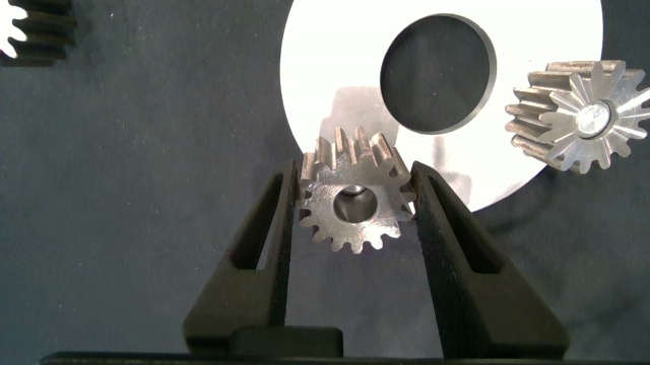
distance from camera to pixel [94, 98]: 0.155 m.
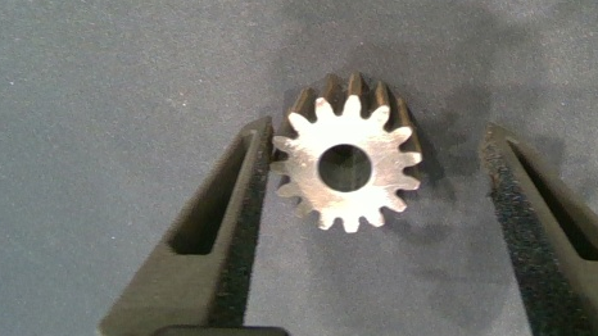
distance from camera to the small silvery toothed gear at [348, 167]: 0.123 m.
